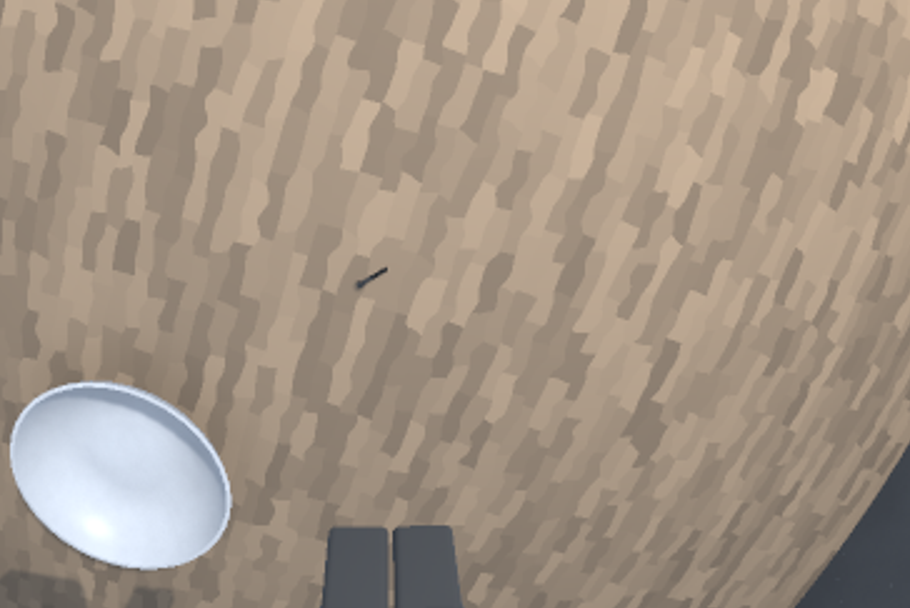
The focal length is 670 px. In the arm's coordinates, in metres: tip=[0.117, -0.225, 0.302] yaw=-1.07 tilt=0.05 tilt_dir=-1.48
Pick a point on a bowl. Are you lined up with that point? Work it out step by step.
Bowl: pixel (121, 474)
Spot straight below the gripper: (363, 167)
Error right in the image ≈ -0.181 m
Error up in the image ≈ -0.211 m
Image right, in the arm's axes = (cos(yaw), sin(yaw)) = (cos(-1.07), sin(-1.07)) = (0.480, -0.877)
Image up, in the arm's axes = (-sin(yaw), cos(yaw)) = (0.877, 0.480)
Move = error right × image right + error up × image up = -0.181 × (0.480, -0.877) + (-0.211) × (0.877, 0.480) = (-0.272, 0.057) m
New position = tip + move = (0.117, -0.225) + (-0.272, 0.057) = (-0.155, -0.168) m
Distance to move = √((-0.272)² + 0.057²) = 0.278 m
Lined up (within 0.02 m)? 0.278 ≥ 0.02, so no
